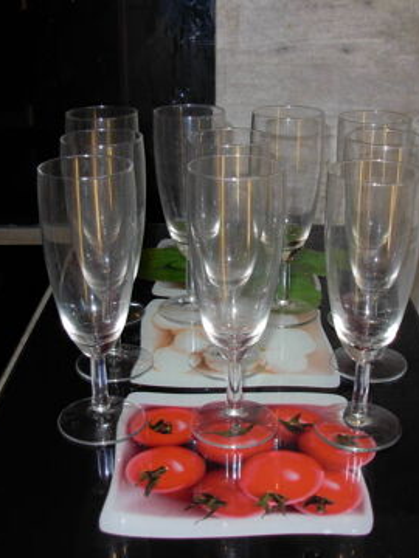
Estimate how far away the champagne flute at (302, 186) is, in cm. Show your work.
Endpoints: (287, 104), (287, 326)
True span ~ 18.4 cm
Span in pixels = 326 - 104 = 222 px
Focal length ~ 820 px
Distance = focal length * true span / span in pixels = 820 * 18.4 / 222 = 68.0 cm
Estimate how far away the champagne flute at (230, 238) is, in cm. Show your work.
Endpoints: (233, 128), (246, 377)
True span ~ 18.2 cm
Span in pixels = sqrt((246 - 233)**2 + (377 - 128)**2) = 249 px
Distance = focal length * true span / span in pixels = 820 * 18.2 / 249 = 59.9 cm
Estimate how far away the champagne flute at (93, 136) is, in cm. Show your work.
Endpoints: (113, 105), (128, 324)
True span ~ 18.5 cm
Span in pixels = sqrt((128 - 113)**2 + (324 - 105)**2) = 220 px
Distance = focal length * true span / span in pixels = 820 * 18.5 / 220 = 69.0 cm
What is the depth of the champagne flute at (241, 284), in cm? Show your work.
Endpoints: (235, 153), (235, 449)
True span ~ 18.6 cm
Span in pixels = 449 - 153 = 296 px
Distance = focal length * true span / span in pixels = 820 * 18.6 / 296 = 51.5 cm
